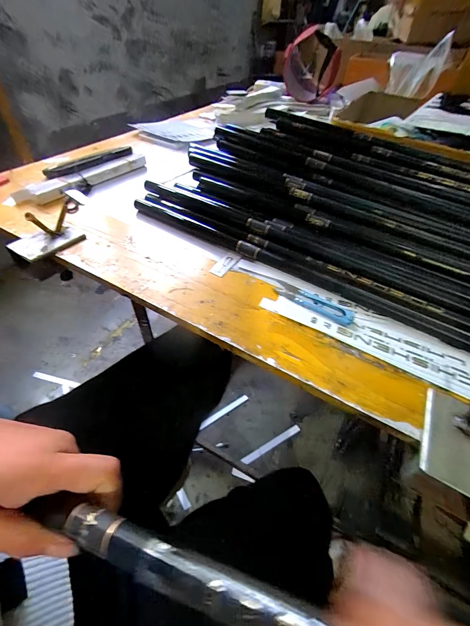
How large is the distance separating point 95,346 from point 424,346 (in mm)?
1112

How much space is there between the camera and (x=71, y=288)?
4.218 ft

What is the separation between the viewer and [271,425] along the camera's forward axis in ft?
3.158

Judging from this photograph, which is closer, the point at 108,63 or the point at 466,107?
the point at 466,107

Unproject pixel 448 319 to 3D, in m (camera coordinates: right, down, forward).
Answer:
(0.244, 0.008, 0.323)

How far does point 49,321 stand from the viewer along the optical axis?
1.202 metres

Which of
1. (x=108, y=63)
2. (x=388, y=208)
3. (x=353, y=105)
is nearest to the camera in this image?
(x=388, y=208)

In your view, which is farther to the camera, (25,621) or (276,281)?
(276,281)

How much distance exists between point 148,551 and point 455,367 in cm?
31.4

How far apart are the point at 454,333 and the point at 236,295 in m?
0.249

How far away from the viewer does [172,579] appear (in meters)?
0.125

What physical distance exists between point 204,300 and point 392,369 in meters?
0.217

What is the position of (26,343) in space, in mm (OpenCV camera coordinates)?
(-829, 123, 1120)

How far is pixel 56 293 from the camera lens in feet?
4.172

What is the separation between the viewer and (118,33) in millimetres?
1456

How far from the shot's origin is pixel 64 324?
119.5 cm

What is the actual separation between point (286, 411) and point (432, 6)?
1229mm

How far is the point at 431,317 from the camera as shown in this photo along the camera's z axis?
12.77 inches

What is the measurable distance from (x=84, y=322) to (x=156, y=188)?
92.9 cm

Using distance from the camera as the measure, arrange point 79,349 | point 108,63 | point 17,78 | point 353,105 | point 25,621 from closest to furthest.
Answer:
point 25,621
point 353,105
point 79,349
point 17,78
point 108,63

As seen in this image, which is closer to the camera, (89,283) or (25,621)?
(25,621)

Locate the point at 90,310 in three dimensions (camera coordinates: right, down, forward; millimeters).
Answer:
(-632, -11, 1236)

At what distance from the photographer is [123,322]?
118.5 centimetres
